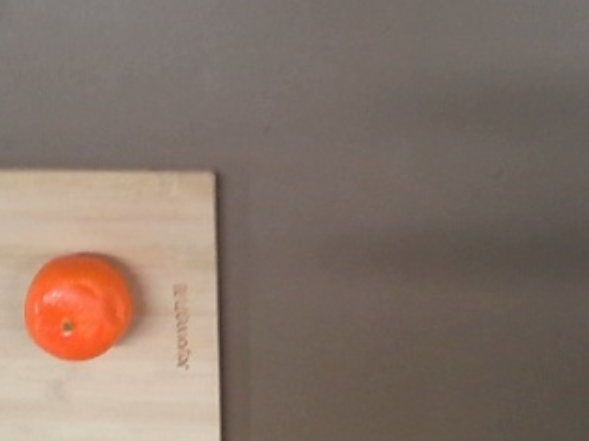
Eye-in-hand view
Can the hand, opened 0.2 meters, get around the orange at [79, 295]? Yes or no?
yes
I want to know how far the orange at [79, 295] is from the camera. (Unit: m) Round it.
0.50 meters
